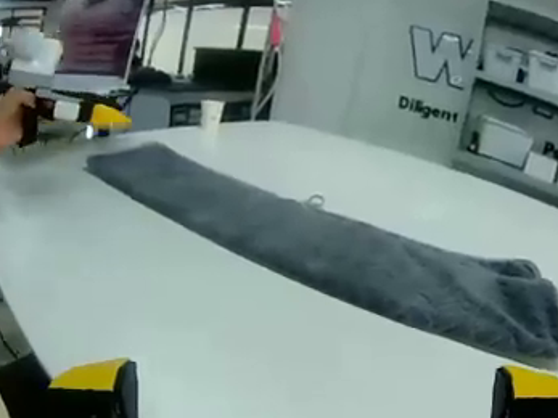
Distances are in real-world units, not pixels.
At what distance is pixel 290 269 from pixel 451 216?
1.314 ft

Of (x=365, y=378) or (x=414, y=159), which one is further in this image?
(x=414, y=159)

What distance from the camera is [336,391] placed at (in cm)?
20.9

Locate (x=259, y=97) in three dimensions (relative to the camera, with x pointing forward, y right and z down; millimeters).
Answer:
(2877, -177, -979)

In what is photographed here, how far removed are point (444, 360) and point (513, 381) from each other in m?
0.191

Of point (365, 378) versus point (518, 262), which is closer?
point (365, 378)

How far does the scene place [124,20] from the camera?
63.3 cm

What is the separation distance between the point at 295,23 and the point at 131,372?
3103 millimetres

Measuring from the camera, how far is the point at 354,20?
2495 mm

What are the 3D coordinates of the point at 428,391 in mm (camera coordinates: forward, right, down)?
(210, 110, 137)

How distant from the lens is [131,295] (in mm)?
272

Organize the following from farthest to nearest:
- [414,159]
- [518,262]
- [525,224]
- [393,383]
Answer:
[414,159]
[525,224]
[518,262]
[393,383]

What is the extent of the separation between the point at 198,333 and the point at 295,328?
0.079 meters

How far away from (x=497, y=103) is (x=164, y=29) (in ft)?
14.301

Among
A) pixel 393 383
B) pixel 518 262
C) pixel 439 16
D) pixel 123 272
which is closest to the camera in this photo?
pixel 393 383

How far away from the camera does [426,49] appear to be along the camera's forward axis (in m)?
2.340

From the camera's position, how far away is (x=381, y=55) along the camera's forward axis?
2.529 meters

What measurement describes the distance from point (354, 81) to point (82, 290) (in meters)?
2.781

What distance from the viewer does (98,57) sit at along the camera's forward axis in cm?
66.8

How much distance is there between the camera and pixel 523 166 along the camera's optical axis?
186.8 cm

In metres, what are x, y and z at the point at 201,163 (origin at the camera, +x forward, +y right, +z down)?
(0.656, -0.152, -0.090)

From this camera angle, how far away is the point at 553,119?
1917mm

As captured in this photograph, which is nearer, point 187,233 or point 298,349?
point 298,349
